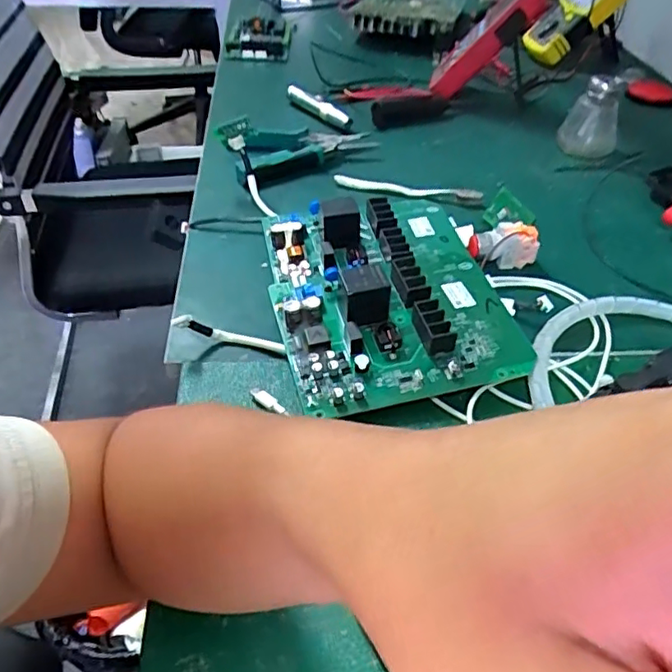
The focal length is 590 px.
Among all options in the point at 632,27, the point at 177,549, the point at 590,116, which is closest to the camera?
the point at 177,549

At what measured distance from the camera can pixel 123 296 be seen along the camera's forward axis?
1021 mm

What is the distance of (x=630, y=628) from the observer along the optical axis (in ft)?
0.27

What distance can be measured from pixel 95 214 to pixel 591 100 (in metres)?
0.74

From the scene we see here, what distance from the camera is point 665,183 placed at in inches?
28.46

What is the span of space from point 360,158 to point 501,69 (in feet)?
1.44

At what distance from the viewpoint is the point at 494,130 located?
846mm

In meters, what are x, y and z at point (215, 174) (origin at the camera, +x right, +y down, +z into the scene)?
(-0.149, -0.200, 0.732)

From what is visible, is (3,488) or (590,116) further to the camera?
(590,116)

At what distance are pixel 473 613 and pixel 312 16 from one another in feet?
5.03

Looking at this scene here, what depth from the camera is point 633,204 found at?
0.67m

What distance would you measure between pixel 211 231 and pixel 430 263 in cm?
23.1

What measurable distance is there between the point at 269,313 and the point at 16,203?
57.3 cm

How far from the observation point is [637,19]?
4.083ft

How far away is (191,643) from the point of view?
319mm

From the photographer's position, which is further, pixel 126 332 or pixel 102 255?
pixel 126 332

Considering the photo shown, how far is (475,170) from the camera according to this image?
30.02 inches

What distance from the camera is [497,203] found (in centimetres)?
63.9

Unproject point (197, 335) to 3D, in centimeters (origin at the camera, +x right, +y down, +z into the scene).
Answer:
(-11.4, 0.0, 48.6)

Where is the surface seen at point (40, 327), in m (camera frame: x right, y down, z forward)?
(-0.757, -0.022, 1.518)

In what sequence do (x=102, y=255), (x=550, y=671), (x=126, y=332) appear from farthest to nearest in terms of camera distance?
(x=126, y=332) → (x=102, y=255) → (x=550, y=671)

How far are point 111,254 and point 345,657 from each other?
0.86 metres

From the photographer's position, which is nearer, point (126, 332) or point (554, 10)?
point (554, 10)
